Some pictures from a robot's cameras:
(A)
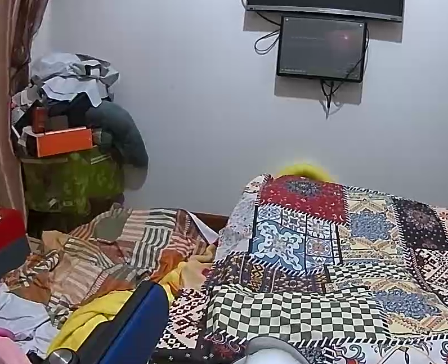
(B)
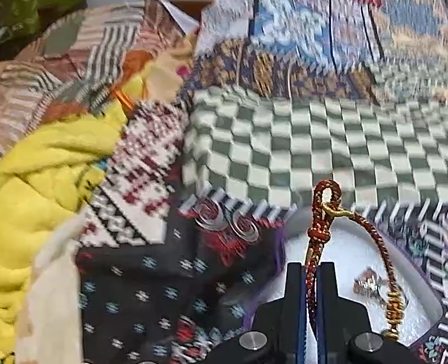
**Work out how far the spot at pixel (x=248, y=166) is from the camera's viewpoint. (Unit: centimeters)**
23.8 centimetres

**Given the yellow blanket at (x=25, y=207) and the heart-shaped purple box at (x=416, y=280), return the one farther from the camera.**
the yellow blanket

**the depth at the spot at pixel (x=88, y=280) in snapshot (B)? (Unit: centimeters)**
20.8 centimetres

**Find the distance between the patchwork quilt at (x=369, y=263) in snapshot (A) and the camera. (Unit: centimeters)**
72.3 centimetres

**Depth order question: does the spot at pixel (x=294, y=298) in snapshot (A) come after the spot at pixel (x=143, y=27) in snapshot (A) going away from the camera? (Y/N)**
N

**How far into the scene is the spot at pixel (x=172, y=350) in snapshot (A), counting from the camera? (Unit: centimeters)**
41.6 centimetres

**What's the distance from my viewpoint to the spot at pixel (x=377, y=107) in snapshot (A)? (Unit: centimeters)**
150.1 centimetres

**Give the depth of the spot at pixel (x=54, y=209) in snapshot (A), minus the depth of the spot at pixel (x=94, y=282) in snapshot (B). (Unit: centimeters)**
141.7 centimetres

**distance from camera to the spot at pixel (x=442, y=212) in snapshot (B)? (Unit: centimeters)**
19.4 centimetres

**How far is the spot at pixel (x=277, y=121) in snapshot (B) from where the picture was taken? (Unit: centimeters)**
26.4 centimetres

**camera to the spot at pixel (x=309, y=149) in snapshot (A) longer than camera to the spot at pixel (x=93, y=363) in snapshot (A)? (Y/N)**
Y

